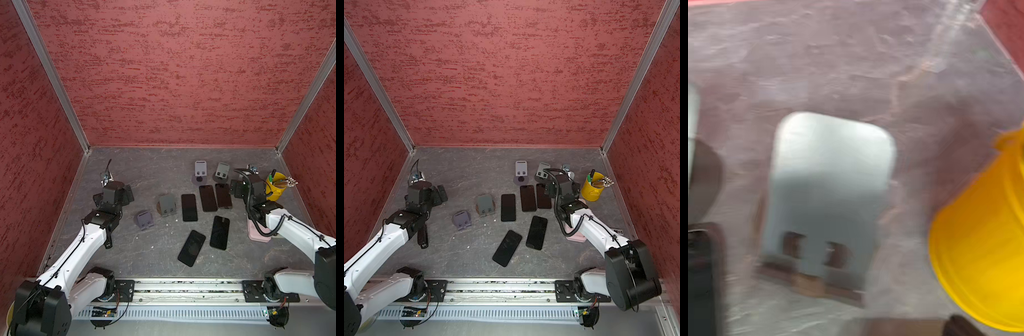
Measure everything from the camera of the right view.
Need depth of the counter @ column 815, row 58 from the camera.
36.2 cm
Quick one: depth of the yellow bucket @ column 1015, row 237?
20.6 cm
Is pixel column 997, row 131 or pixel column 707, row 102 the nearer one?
pixel column 707, row 102
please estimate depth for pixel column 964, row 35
42.8 cm
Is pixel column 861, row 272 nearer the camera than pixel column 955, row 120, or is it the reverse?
pixel column 861, row 272
